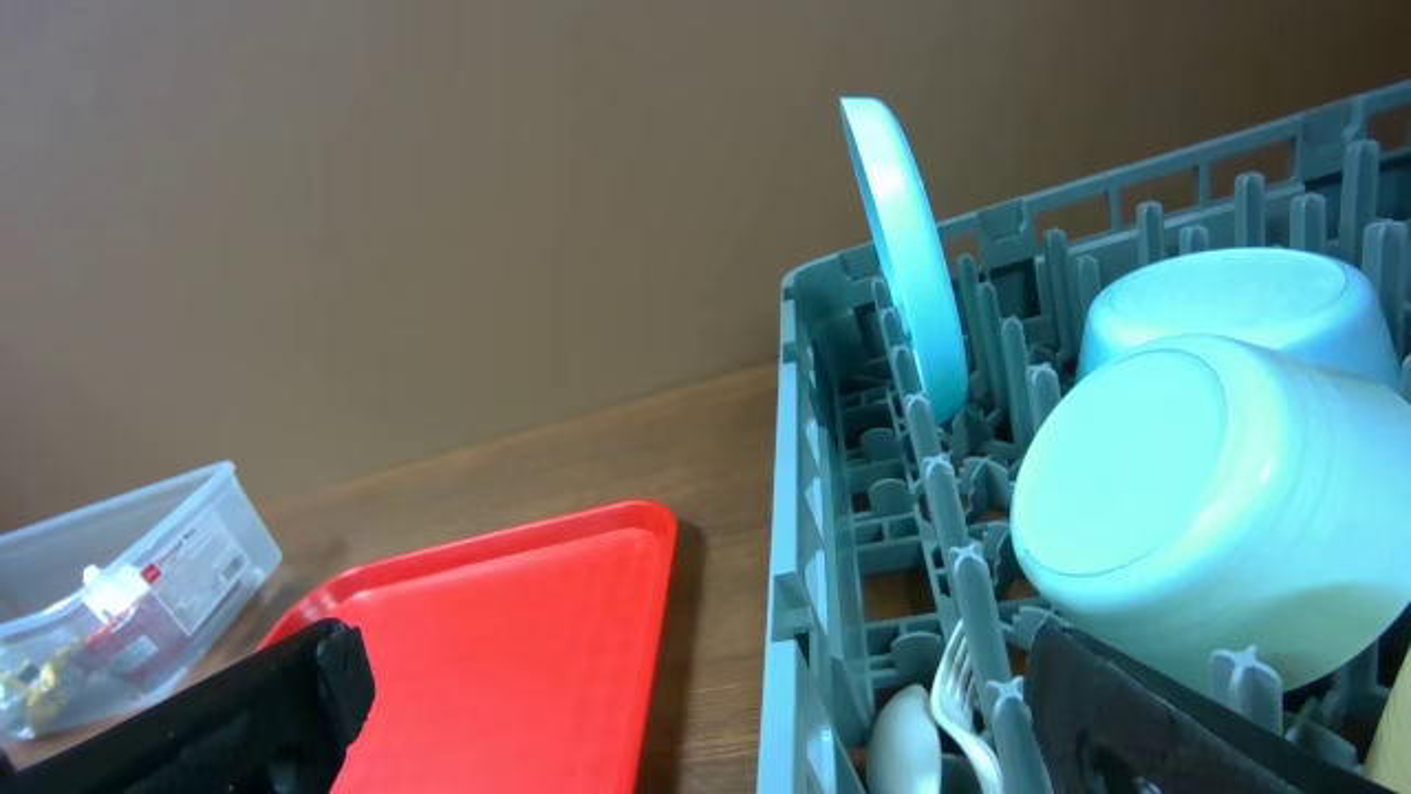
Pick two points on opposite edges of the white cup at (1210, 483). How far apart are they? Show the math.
True span: about 9.4 cm
Opposite edges: (1210, 336), (1210, 653)
Span in the image = 653 - 336 = 317 px
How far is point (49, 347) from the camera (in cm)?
68.5
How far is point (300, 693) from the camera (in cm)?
8.0
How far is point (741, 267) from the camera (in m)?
0.595
